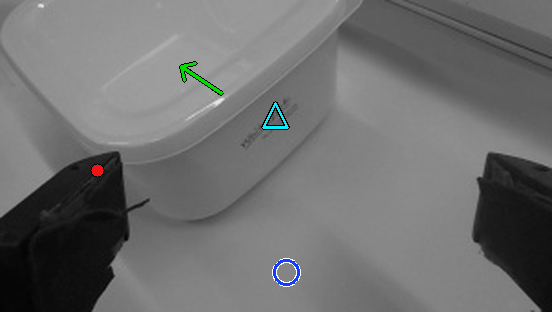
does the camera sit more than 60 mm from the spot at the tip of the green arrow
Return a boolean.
true

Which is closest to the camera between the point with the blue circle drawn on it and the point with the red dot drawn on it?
point with the red dot drawn on it

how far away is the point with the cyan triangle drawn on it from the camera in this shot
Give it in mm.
158

